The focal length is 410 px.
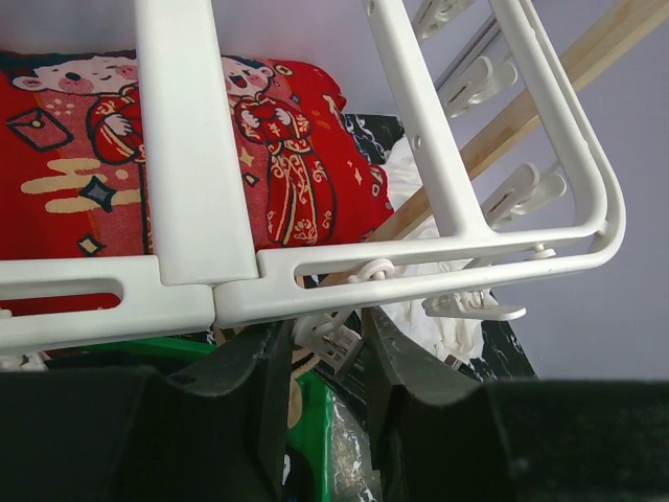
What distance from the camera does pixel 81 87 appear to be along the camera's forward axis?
0.43 metres

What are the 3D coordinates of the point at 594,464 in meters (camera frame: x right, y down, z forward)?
(0.019, 0.016, 0.030)

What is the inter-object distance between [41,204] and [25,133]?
0.08 m

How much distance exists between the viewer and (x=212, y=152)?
0.12 metres

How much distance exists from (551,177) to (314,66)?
24.30 inches

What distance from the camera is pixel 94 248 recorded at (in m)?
0.39

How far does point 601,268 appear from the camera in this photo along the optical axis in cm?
71.5

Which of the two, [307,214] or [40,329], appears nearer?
[40,329]

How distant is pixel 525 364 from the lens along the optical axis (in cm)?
79.3

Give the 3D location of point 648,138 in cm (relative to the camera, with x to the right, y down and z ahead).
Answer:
(49.2, -18.3, 63.4)

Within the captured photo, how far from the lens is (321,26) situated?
658 millimetres

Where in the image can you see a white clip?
[337, 340]

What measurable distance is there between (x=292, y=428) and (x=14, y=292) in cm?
7.1

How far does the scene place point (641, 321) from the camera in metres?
0.68

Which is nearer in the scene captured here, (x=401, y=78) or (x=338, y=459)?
(x=401, y=78)

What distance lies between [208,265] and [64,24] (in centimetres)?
56.3

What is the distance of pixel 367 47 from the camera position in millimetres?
739

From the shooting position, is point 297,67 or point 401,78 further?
point 297,67
